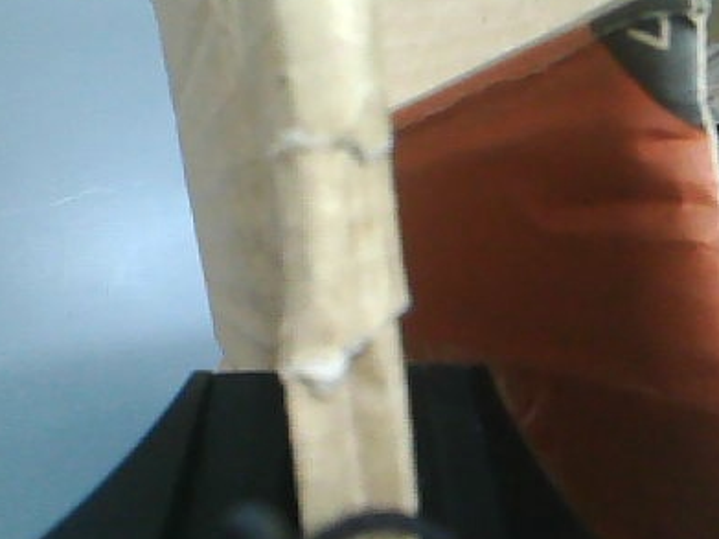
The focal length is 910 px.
Query: Quick sanity check: the point at (225, 376) more than 0.057 metres out from the camera? (Y/N)
Result: Y.
Query: Quick sanity check: the point at (547, 15) more than 0.2 metres out from the camera? (Y/N)
Result: Y.
Query: Quick sanity check: the point at (661, 19) more than 0.2 metres out from the camera? (Y/N)
Result: N.
Query: Quick sanity check: the point at (528, 361) more than 0.1 metres out from the camera? (Y/N)
Result: Y.
